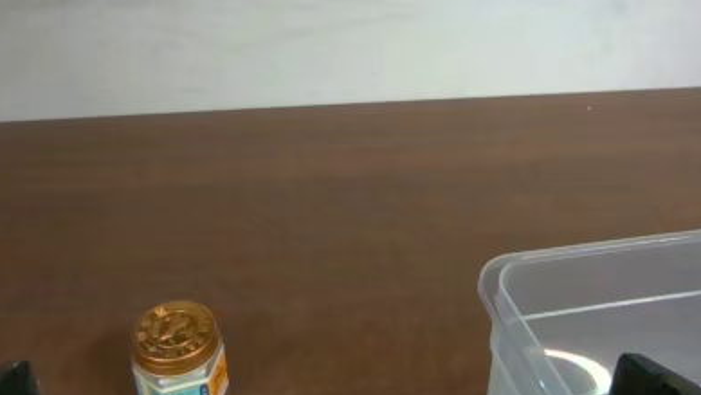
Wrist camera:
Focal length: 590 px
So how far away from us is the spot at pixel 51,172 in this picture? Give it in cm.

roughly 50.1 cm

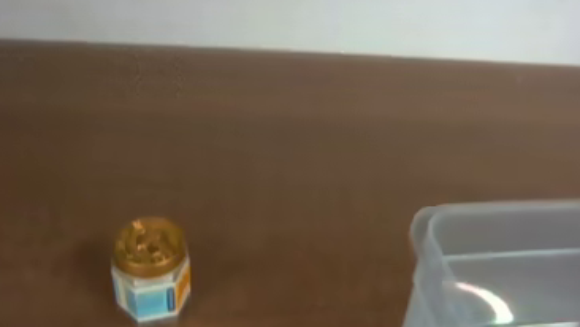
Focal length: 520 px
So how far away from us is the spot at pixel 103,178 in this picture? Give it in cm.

roughly 40.6 cm

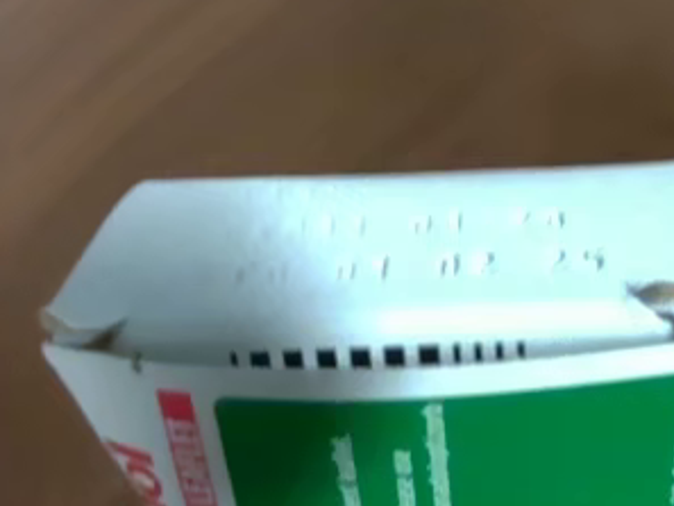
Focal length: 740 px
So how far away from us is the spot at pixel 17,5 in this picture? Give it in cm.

roughly 49.1 cm

